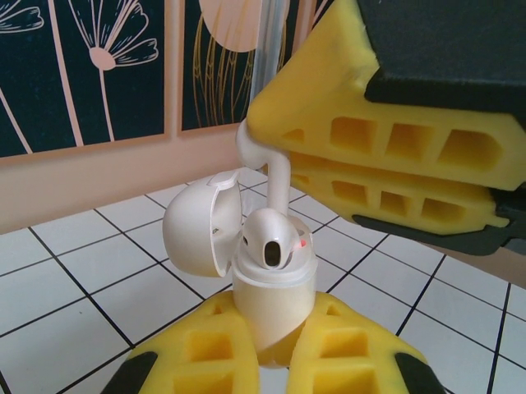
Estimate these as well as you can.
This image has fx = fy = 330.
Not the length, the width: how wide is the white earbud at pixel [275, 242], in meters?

approx. 0.013 m

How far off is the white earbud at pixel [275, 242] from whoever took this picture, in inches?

approx. 2.8 in

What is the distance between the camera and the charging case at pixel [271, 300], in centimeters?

approx. 7.1 cm

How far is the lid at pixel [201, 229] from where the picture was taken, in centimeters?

approx. 7.2 cm

